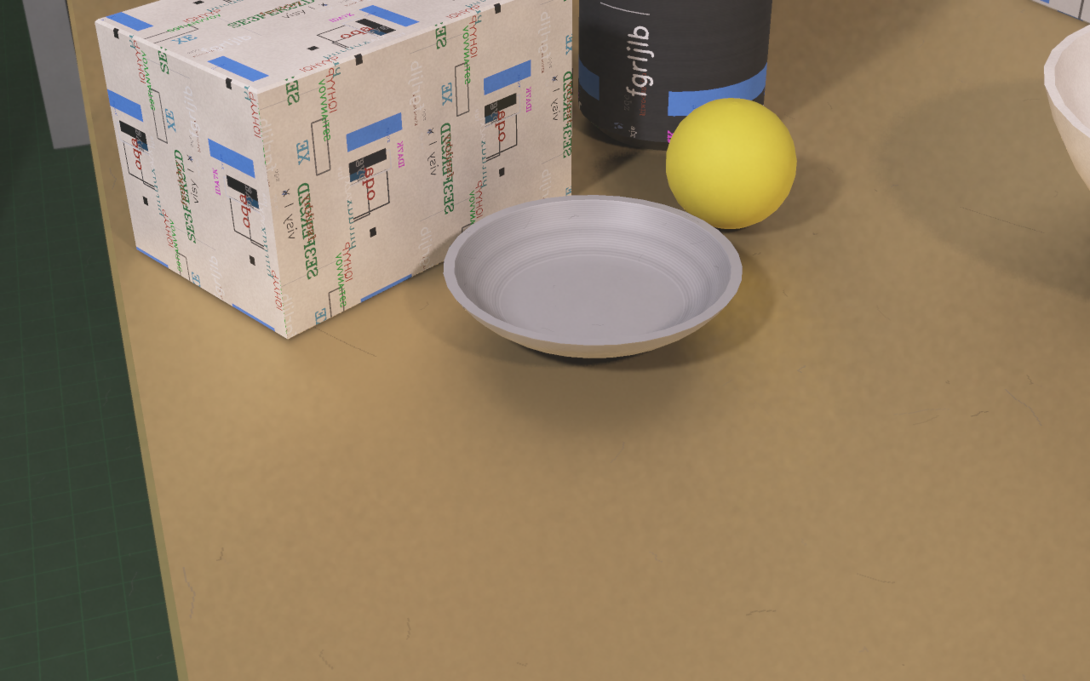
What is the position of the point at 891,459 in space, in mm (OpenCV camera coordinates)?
(84, 29, 350)

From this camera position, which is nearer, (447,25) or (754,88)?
(447,25)

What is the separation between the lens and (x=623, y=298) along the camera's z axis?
15.98 inches

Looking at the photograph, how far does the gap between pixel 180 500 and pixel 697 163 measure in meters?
0.18

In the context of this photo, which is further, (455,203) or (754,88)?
(754,88)

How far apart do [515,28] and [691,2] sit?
0.239 ft

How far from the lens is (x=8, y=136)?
2.34 meters

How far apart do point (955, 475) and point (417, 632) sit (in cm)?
13.5

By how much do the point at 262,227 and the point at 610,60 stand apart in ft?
0.50

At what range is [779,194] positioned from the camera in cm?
43.1

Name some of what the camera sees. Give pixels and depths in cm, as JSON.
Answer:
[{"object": "box", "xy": [331, 138], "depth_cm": 37.9}]

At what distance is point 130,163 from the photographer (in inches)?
16.44

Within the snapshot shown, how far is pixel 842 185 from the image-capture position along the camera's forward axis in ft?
1.55

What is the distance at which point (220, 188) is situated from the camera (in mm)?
387

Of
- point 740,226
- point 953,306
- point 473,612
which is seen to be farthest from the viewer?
point 740,226

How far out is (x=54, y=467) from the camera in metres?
1.61

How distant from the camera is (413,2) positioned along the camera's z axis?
1.338 ft

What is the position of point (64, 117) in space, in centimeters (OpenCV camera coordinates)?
(-75.8, -35.1, 227.0)
